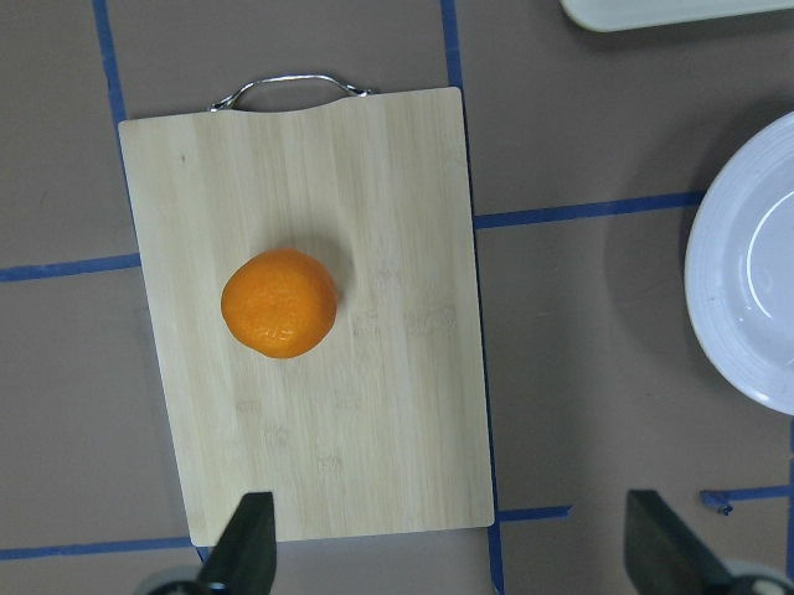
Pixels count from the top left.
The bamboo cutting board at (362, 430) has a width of 24.2 centimeters.
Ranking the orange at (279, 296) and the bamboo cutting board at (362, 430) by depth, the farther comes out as the bamboo cutting board.
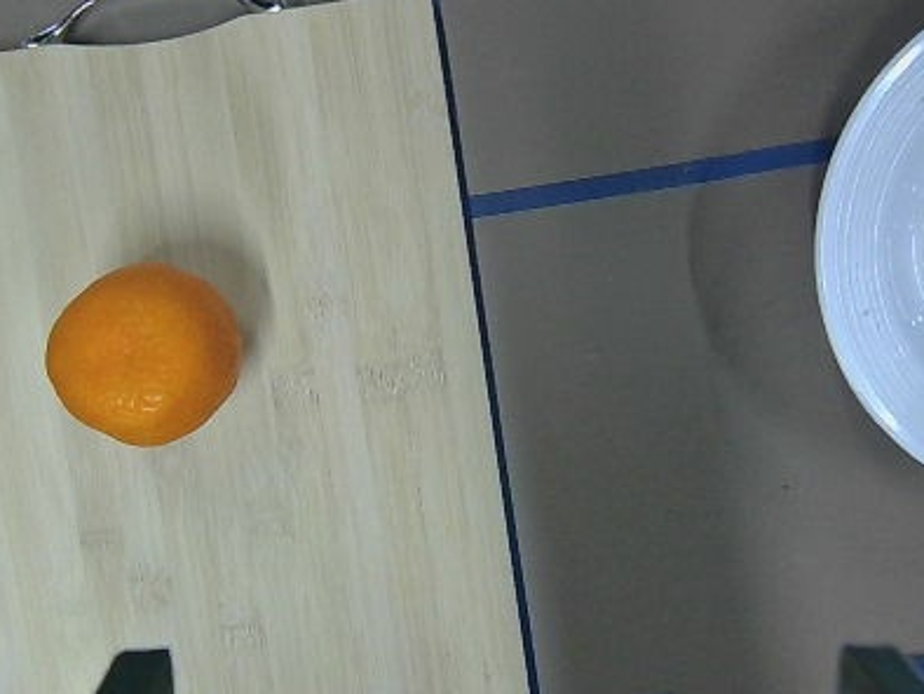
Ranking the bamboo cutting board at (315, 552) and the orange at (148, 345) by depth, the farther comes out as the bamboo cutting board.
